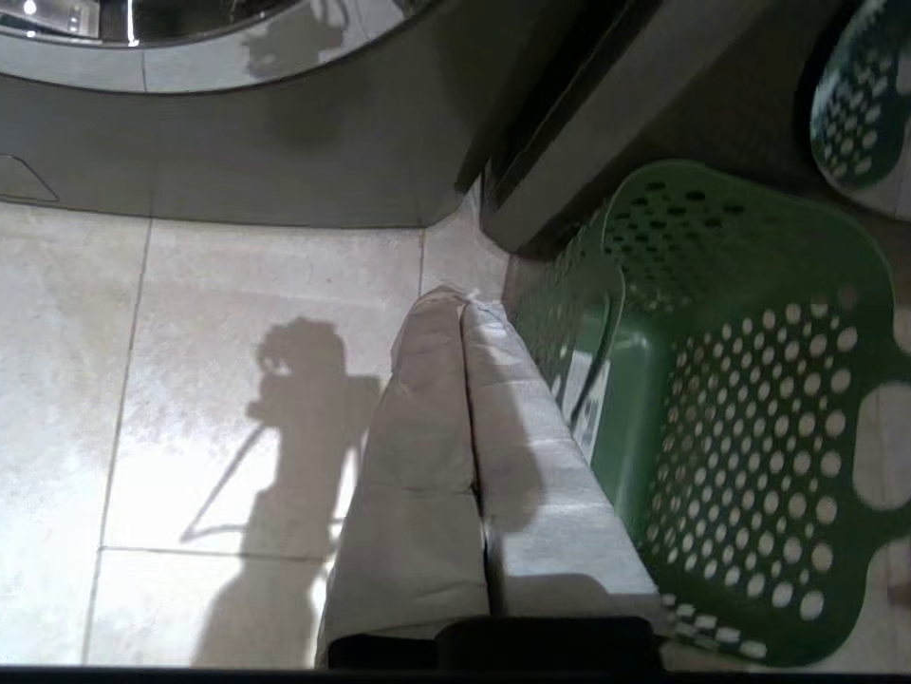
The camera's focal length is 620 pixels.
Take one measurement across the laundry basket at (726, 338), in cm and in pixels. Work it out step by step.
True size ≈ 38.3 cm
Edge pixels: (639, 170), (862, 601)
Size in the image = √((862 − 639)² + (601 − 170)²) = 485 px
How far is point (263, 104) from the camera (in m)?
0.489
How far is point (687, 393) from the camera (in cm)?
72.6
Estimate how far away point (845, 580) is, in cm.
48.0
